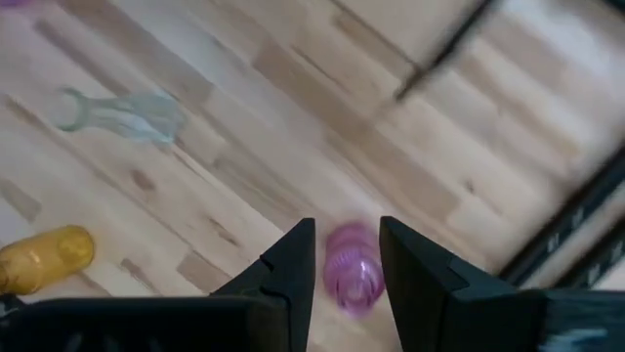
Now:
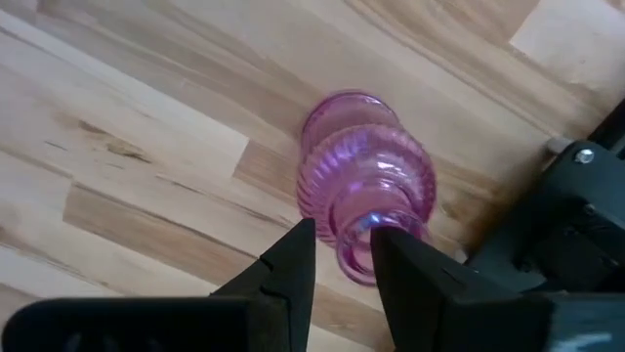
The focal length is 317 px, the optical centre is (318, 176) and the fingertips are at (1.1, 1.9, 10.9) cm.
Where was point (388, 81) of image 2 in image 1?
[371, 219]
